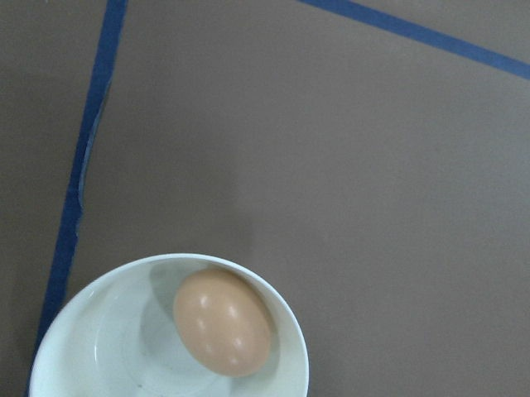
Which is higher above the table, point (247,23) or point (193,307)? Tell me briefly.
Of point (247,23) and point (193,307), point (193,307) is higher.
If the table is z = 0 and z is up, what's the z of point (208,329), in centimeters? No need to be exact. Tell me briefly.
Relative to the table, the height of point (208,329) is 4 centimeters.
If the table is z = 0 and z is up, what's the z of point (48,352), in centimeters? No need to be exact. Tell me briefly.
Relative to the table, the height of point (48,352) is 4 centimeters.
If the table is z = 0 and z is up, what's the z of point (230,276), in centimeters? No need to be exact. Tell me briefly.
Relative to the table, the height of point (230,276) is 3 centimeters.
